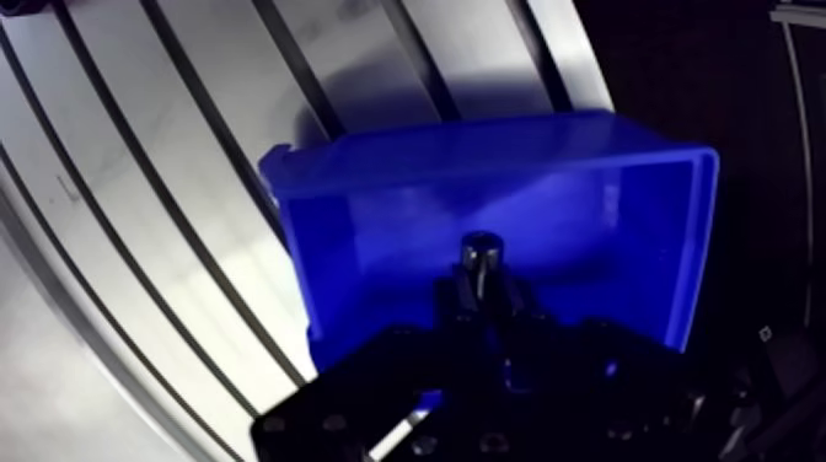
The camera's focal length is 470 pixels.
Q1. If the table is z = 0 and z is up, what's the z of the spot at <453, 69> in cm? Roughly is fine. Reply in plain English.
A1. Measured up from the table, the spot at <453, 69> is at 0 cm.

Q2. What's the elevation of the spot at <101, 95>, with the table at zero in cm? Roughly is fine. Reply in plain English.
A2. The spot at <101, 95> is 0 cm above the table.

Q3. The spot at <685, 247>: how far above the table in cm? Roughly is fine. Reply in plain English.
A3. Relative to the table, the height of the spot at <685, 247> is 7 cm.

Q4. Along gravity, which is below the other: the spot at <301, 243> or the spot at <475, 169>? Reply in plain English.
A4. Of the spot at <301, 243> and the spot at <475, 169>, the spot at <301, 243> is lower.

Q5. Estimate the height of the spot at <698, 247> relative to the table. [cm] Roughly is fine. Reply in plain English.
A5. Measured up from the table, the spot at <698, 247> is at 7 cm.

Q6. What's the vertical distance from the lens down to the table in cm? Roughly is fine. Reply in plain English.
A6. The camera is 21 cm above the table.

